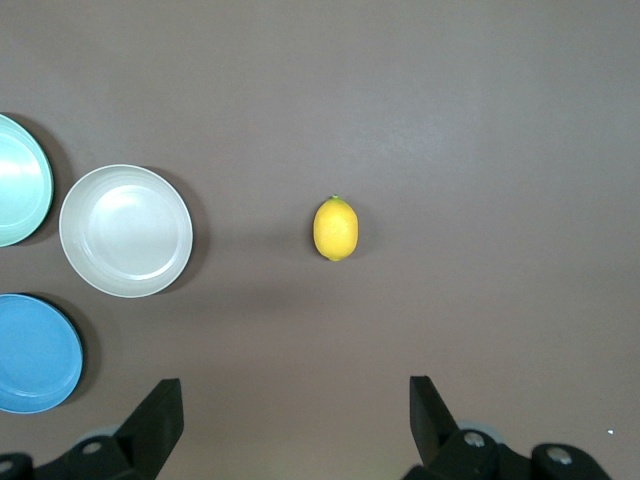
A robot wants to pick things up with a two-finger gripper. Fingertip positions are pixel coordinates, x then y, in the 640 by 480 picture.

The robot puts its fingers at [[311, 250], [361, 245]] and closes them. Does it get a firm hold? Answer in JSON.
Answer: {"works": true}

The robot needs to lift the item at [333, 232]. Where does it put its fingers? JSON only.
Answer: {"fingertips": [[307, 230], [363, 227]]}

